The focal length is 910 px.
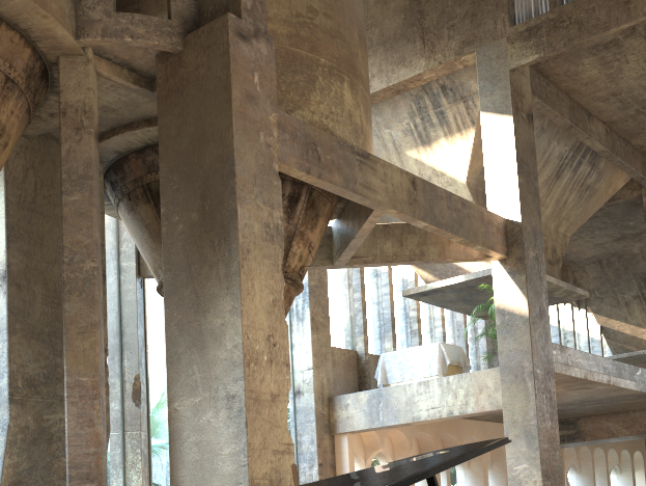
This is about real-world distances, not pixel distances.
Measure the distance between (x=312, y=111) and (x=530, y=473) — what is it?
633 cm

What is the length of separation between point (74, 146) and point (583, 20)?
8.70 m

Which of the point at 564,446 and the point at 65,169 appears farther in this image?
the point at 564,446

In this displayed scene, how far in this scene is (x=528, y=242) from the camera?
1478cm

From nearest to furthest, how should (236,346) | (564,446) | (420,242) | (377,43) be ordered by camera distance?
(236,346) < (420,242) < (377,43) < (564,446)

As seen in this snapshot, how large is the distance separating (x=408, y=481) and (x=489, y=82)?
579 inches

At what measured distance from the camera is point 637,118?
1875cm

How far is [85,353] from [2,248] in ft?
8.84

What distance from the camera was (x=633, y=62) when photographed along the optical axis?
1662 cm

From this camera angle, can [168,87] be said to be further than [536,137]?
No

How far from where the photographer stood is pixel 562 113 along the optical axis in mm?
17347

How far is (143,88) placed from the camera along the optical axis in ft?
34.5

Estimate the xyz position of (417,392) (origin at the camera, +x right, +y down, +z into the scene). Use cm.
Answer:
(165, 258, 1585)

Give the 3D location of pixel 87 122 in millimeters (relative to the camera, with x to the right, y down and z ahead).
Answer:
(-2311, -1146, 9702)

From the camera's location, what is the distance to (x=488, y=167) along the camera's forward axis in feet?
50.5

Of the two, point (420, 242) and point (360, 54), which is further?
point (420, 242)

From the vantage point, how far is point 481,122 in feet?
51.5

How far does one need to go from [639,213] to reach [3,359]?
16.6 meters

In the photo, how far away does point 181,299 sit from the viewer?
9.16 metres

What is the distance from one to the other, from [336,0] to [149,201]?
11.7 ft

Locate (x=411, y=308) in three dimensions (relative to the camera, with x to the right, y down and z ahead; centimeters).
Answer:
(193, 142, 2006)

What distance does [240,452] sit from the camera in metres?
8.24

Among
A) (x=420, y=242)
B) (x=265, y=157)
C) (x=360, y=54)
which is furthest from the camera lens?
(x=420, y=242)
